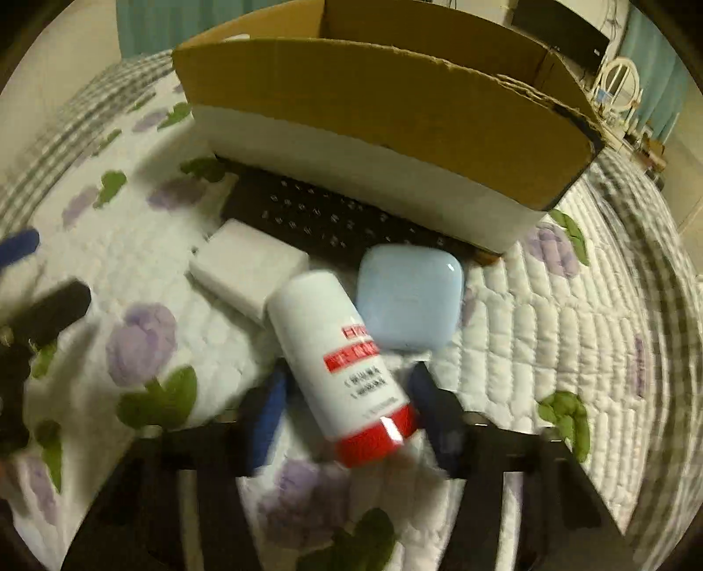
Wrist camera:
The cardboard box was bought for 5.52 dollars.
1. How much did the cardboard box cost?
5.52 dollars
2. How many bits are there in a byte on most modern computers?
Eight bits
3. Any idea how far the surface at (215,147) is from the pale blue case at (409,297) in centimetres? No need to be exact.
16 centimeters
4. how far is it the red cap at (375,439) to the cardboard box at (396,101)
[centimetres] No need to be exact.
12 centimeters
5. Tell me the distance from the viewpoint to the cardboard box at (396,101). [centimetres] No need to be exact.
8 centimeters
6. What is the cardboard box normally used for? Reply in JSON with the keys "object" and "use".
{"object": "cardboard box", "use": "packing, storing or carrying things"}
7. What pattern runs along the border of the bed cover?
The border has a grey and white checked pattern.
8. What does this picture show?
A gripper is around a white and red bottle on a quilted cover, with a white block, a pale blue rounded case, a black object with white markings and an open cardboard box nearby.
